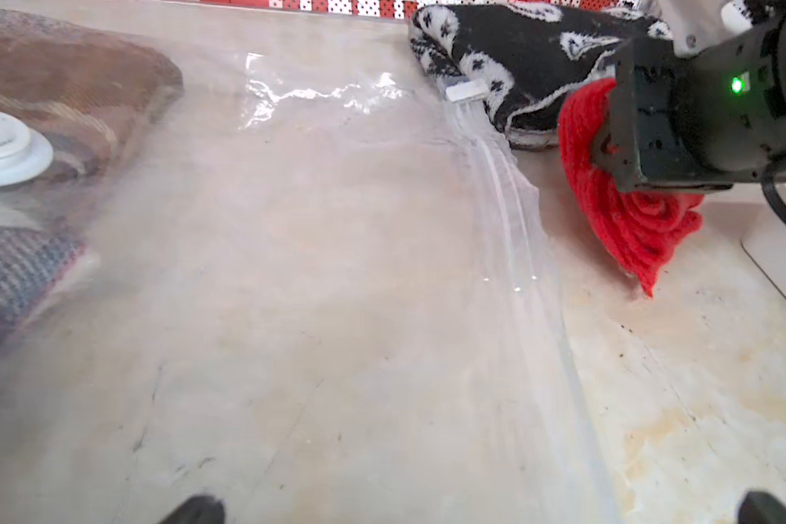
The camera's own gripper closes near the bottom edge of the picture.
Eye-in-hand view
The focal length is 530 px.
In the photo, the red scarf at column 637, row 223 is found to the right of the gripper.
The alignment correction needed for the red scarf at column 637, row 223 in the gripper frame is 10.2cm right and 5.9cm down.
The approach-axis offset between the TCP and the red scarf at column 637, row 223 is 22.7cm.
